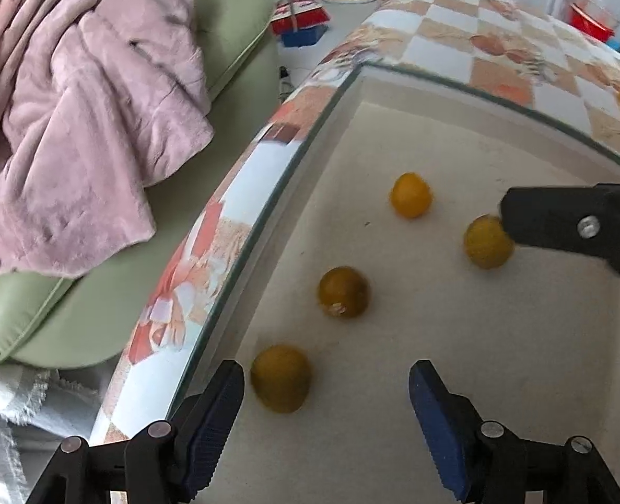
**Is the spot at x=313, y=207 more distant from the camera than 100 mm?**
Yes

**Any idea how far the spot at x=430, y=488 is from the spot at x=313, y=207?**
153 mm

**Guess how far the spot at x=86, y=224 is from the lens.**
373 mm

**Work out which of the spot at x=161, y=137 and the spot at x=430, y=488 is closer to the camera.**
The spot at x=430, y=488

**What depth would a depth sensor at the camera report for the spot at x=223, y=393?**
93 mm

